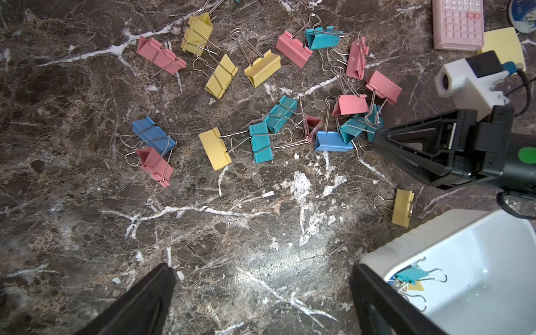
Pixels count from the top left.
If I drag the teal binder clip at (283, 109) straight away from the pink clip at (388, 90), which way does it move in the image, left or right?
left
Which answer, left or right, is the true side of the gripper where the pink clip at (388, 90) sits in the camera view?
right
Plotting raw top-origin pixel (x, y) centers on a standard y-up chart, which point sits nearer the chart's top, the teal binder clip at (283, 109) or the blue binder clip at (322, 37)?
the teal binder clip
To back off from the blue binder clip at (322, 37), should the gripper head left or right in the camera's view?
left
